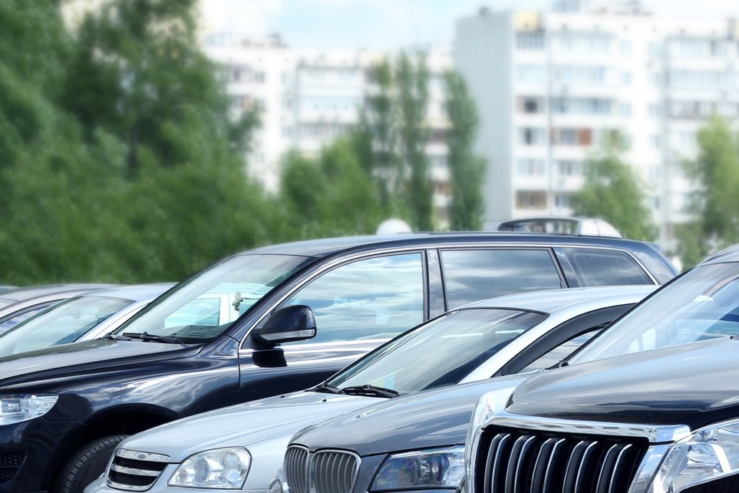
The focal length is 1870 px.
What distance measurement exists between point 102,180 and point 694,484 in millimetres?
46139

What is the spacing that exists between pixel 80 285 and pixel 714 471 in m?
10.4

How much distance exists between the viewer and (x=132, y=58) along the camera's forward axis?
61.6m

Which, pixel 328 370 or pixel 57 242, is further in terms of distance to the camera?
pixel 57 242

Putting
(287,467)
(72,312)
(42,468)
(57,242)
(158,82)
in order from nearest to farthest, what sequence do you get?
1. (287,467)
2. (42,468)
3. (72,312)
4. (57,242)
5. (158,82)

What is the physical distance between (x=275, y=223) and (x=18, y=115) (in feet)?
22.0

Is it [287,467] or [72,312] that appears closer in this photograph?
[287,467]

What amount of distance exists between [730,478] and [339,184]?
151ft

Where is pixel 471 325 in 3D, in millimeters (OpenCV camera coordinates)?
(490, 378, 9011)

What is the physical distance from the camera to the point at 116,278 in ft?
148

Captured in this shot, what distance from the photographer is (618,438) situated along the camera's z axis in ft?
17.4

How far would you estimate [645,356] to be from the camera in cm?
611

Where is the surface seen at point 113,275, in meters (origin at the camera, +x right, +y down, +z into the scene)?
(-6.16, 0.69, 44.96)

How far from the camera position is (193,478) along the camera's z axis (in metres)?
8.48

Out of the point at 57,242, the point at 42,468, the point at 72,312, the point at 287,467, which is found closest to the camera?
the point at 287,467

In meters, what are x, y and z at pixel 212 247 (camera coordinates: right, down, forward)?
(-3.86, 0.03, 46.16)

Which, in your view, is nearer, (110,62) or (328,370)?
(328,370)

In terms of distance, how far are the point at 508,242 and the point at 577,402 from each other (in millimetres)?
5584

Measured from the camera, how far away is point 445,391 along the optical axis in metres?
7.57

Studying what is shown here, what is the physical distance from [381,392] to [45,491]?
234 cm

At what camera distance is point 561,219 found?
17748 millimetres

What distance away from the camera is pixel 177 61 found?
2476 inches

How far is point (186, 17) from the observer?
63.2 meters
